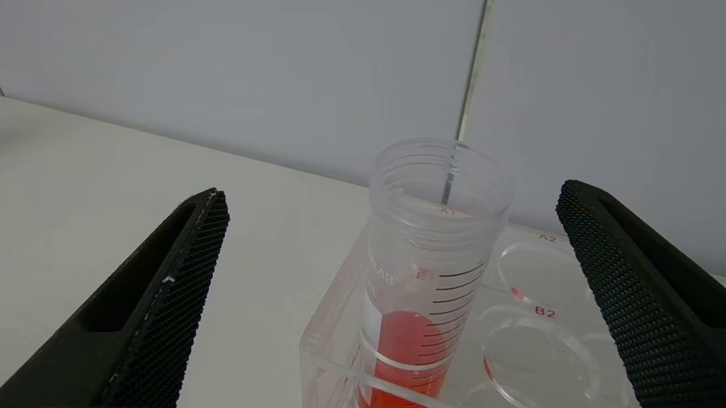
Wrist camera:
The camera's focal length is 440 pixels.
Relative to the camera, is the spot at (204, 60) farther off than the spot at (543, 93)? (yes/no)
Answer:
Yes.
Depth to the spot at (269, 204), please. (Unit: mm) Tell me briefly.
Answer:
Somewhere near 282mm.
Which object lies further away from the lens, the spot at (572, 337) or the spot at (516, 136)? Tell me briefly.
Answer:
The spot at (516, 136).
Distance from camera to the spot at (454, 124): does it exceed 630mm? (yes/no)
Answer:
No.
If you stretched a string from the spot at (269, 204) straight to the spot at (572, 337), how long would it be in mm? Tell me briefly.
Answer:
Roughly 187mm.
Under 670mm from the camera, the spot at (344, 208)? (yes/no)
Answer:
Yes.
